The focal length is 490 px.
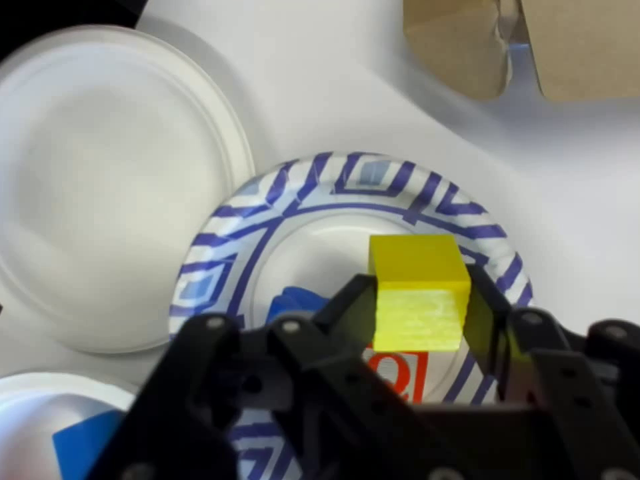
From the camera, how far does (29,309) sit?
0.790 feet

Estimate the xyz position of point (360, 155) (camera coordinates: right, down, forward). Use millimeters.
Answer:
(16, -33, 191)

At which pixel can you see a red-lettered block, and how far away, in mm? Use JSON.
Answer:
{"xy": [401, 373], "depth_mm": 97}

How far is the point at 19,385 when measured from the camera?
7.65 inches

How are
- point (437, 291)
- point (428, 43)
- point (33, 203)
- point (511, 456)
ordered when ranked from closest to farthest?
point (511, 456), point (437, 291), point (428, 43), point (33, 203)

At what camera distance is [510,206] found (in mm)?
219

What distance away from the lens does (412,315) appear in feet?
0.512

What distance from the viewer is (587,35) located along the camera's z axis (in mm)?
169

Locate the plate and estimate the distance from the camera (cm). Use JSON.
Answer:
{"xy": [204, 263], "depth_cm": 20.2}

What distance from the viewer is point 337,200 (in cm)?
20.8

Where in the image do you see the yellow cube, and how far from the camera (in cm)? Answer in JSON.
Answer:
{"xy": [421, 293], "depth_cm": 15.2}

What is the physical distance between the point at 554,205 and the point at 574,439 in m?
0.160

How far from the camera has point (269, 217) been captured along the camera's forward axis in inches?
8.21

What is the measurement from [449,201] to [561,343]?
8.3 centimetres

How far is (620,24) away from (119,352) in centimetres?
25.0

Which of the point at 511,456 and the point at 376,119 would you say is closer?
the point at 511,456

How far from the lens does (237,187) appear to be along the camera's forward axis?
8.72 inches

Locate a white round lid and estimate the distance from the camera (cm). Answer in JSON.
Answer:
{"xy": [98, 181], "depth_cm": 24.3}

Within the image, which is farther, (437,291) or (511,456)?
(437,291)

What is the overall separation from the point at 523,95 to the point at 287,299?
0.447 feet

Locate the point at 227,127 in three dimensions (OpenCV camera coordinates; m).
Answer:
(-0.041, -0.051, 0.219)
